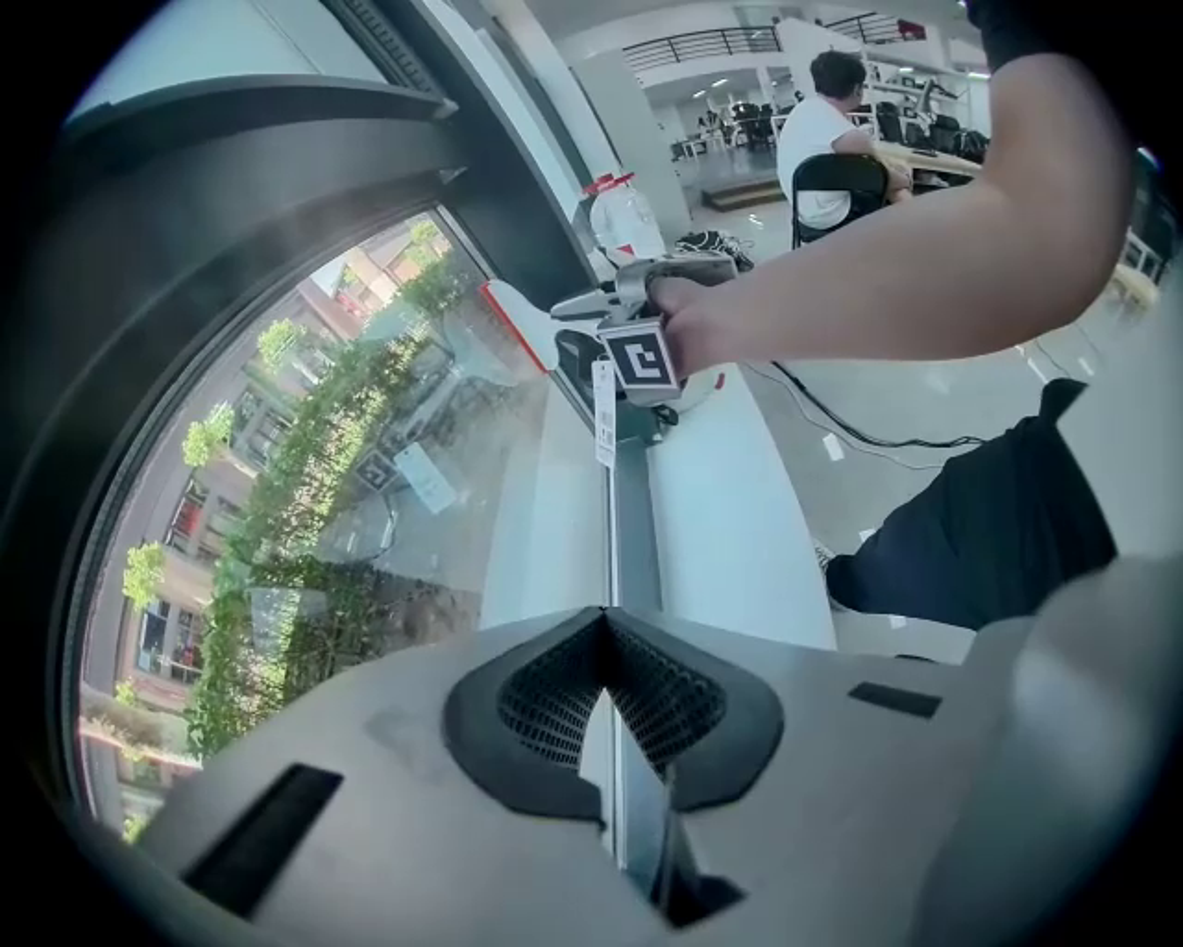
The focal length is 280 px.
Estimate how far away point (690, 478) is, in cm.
60.3
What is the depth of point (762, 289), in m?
0.15
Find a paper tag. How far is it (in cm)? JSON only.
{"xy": [601, 370], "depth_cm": 24.4}
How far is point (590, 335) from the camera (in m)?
0.28
